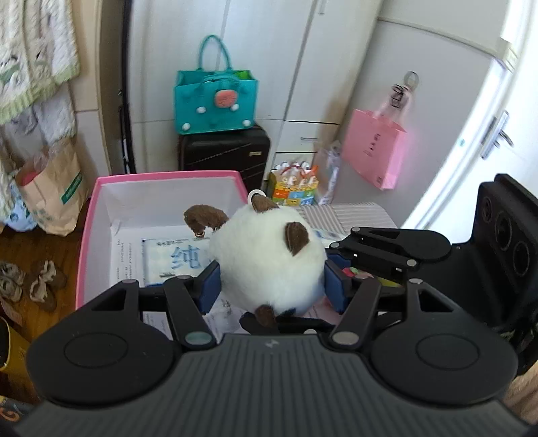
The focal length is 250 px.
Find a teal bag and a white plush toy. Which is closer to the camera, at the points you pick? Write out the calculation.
Teal bag: at (212, 101), depth: about 75.7 cm
White plush toy: at (269, 254), depth: about 12.7 cm
Compare the depths: 12.7 < 75.7
Closer to the camera: white plush toy
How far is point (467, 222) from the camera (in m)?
0.994
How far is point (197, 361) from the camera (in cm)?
4.8
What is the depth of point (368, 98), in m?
1.044
